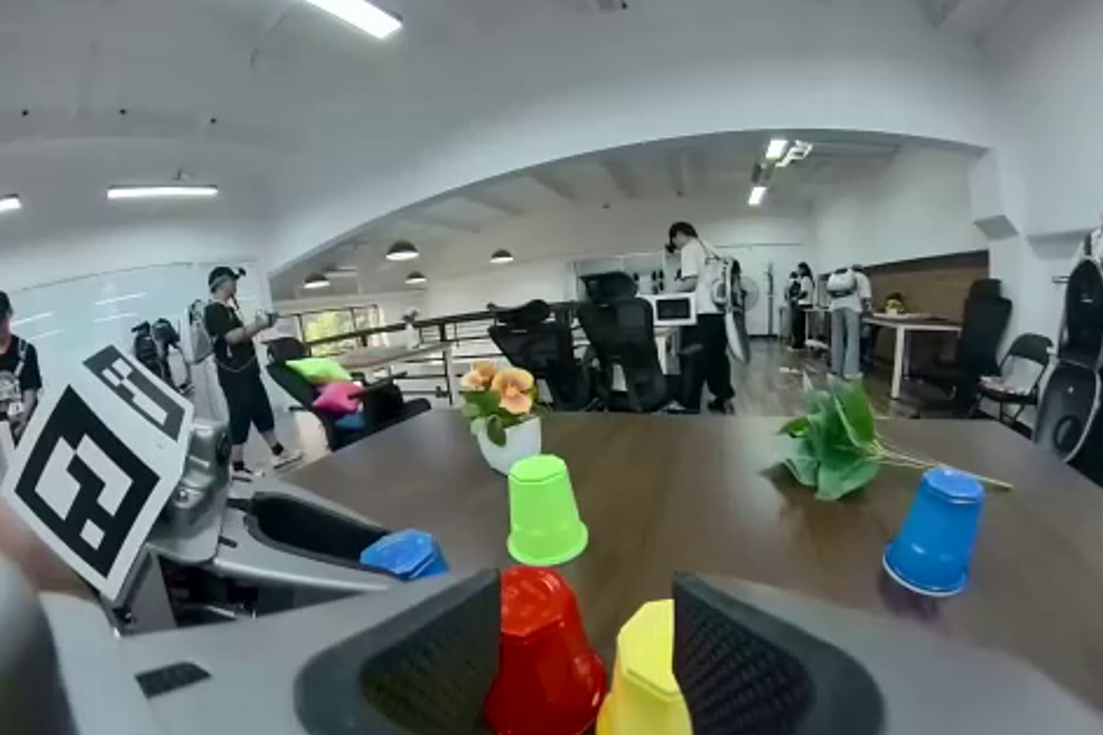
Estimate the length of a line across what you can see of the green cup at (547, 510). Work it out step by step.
Real size ≈ 5.5 cm
Opposite edges: (511, 510), (577, 510)
Apparent size = 577 - 511 = 66 px
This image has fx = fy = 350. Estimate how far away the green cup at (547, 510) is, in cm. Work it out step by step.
Distance from the camera = focal length * real size / apparent size = 350 * 5.5 / 66 = 29.2 cm
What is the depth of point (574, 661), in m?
0.149
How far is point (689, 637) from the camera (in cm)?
8.4
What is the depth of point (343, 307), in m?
4.650
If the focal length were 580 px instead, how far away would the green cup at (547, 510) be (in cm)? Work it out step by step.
Distance from the camera = focal length * real size / apparent size = 580 * 5.5 / 66 = 48.3 cm
